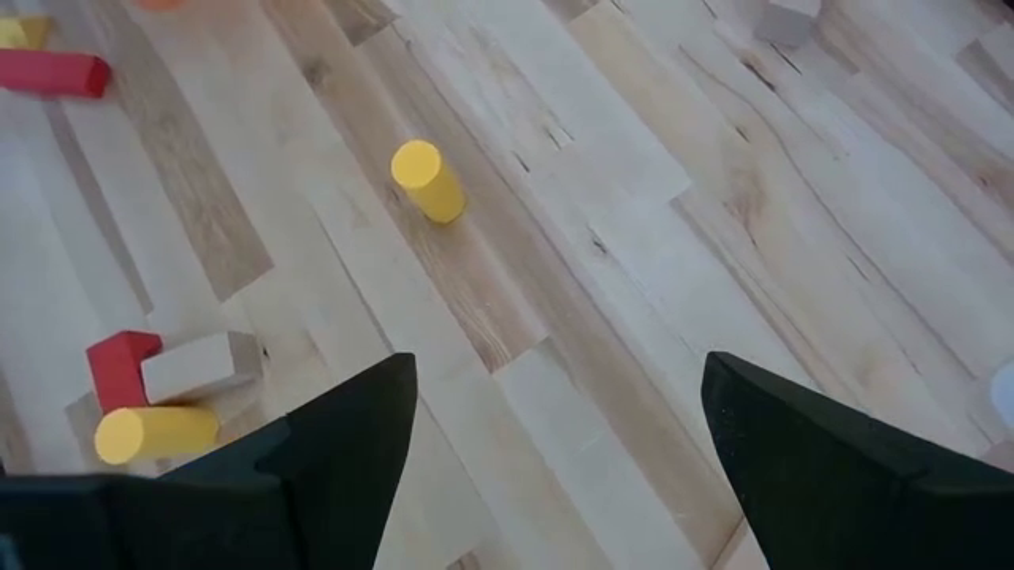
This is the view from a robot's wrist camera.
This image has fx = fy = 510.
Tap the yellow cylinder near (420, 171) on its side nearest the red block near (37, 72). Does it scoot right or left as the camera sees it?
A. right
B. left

A. right

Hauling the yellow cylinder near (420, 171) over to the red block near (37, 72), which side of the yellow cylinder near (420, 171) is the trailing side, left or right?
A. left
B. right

B. right

